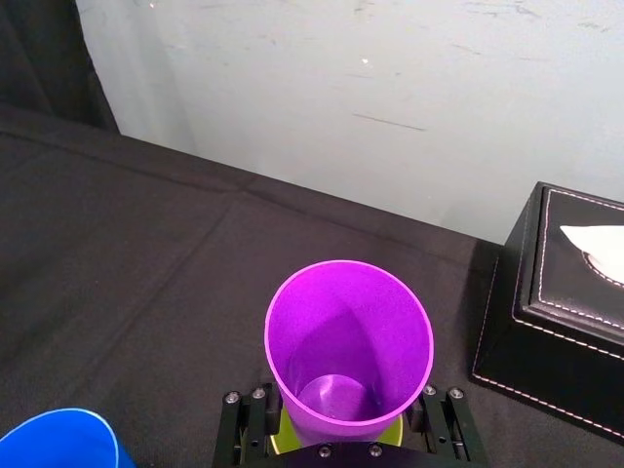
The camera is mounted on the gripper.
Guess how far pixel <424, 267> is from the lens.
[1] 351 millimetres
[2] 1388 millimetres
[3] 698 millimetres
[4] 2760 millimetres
[1] 351 millimetres
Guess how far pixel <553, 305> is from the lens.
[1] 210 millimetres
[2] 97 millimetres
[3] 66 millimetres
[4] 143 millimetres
[1] 210 millimetres
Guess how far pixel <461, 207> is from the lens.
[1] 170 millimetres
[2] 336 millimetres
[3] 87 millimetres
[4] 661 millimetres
[4] 661 millimetres
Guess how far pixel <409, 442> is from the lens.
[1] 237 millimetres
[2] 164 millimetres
[1] 237 millimetres
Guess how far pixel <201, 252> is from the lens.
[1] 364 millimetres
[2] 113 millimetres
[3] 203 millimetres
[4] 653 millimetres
[1] 364 millimetres
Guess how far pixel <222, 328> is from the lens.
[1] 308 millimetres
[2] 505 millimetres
[1] 308 millimetres
